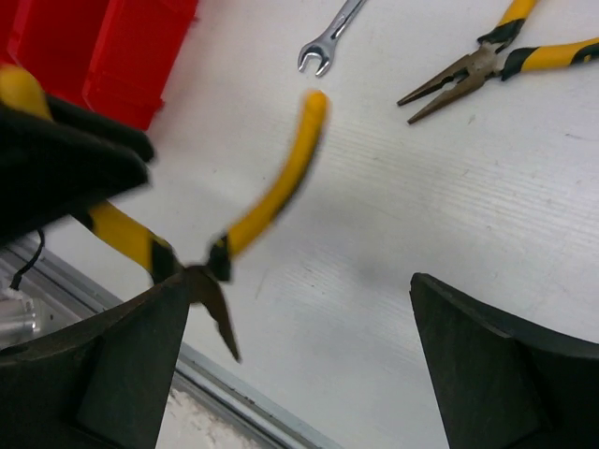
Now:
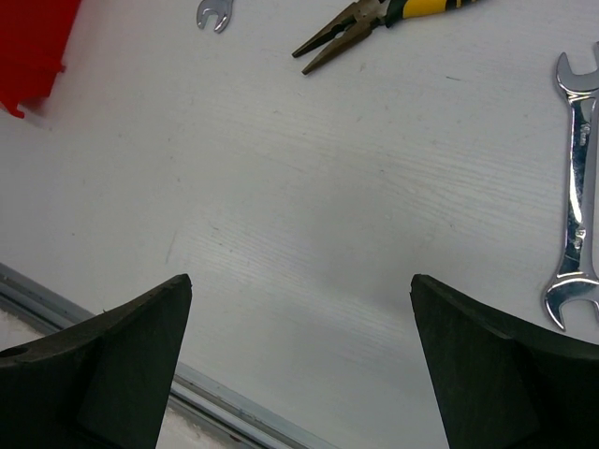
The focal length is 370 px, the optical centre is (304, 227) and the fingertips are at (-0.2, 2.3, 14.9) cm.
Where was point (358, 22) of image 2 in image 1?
[472, 76]
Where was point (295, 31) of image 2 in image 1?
[400, 79]
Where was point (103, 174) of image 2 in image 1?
[196, 206]
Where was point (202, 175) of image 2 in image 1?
[297, 216]
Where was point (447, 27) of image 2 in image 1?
[570, 83]
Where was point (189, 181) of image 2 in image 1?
[283, 220]
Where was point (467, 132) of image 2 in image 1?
[588, 193]
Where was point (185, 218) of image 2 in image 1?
[277, 257]
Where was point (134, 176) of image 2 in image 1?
[227, 211]
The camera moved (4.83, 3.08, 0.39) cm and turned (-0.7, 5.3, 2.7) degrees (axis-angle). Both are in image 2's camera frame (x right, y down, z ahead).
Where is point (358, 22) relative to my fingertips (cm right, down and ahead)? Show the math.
In image 1: (472, 76)
Lens distortion: small
With the camera's turn undone = (472, 76) rotated by (0.7, -5.3, -2.7) degrees = (426, 69)
Disparity in x = 426 − 358 = 68 px
Pixels from centre = 426 − 304 = 122 px
Depth = (focal length × move right − pixels from centre × move ahead) ÷ disparity = (370 × 4.83 − 122 × 0.39) ÷ 68 = (1787.1 − 47.58) ÷ 68 = 1739.52 ÷ 68 = 25.6 cm
Right of the camera = (x − centre x) × depth ÷ focal length = (358 − 304) × 25.6 ÷ 370 = 3.7 cm
Down from the camera = (y − centre y) × depth ÷ focal length = (22 − 227) × 25.6 ÷ 370 = -14.2 cm
Offset = (right, down, depth) − fingertips = (3.7, -14.2, 25.6) − (-0.2, 2.3, 14.9) = (3.9, -16.5, 10.7) cm
Between the fingers? no
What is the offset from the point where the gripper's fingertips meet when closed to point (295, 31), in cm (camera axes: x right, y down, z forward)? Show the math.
In image 1: (400, 79)
Lens distortion: small
With the camera's turn undone = (400, 79) rotated by (0.7, -5.3, -2.7) degrees = (358, 73)
Disparity in x = 358 − 295 = 63 px
Pixels from centre = 358 − 304 = 54 px
Depth = (focal length × move right − pixels from centre × move ahead) ÷ disparity = (370 × 4.83 − 54 × 0.39) ÷ 63 = (1787.1 − 21.06) ÷ 63 = 1766.04 ÷ 63 = 28.0 cm
Right of the camera = (x − centre x) × depth ÷ focal length = (295 − 304) × 28.0 ÷ 370 = -0.7 cm
Down from the camera = (y − centre y) × depth ÷ focal length = (31 − 227) × 28.0 ÷ 370 = -14.8 cm
Offset = (right, down, depth) − fingertips = (-0.7, -14.8, 28.0) − (-0.2, 2.3, 14.9) = (-0.5, -17.1, 13.1) cm
Between the fingers? no
